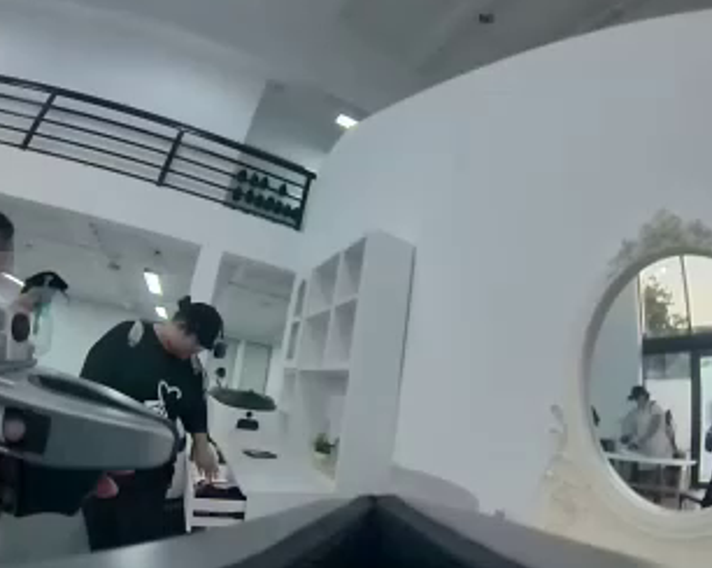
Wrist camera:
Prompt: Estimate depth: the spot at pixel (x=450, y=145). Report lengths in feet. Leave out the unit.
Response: 5.7

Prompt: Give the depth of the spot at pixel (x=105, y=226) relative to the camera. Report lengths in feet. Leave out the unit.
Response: 10.2

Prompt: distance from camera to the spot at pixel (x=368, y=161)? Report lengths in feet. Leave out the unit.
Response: 8.8

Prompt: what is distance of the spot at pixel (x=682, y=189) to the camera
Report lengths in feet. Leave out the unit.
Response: 2.2

